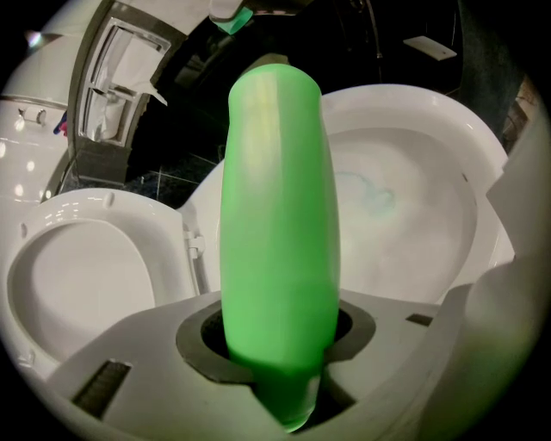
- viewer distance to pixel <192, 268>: 7.8 in
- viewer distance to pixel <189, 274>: 7.3 in
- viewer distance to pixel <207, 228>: 9.1 in
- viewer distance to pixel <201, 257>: 9.0 in
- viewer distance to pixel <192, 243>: 8.5 in
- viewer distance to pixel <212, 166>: 31.6 in
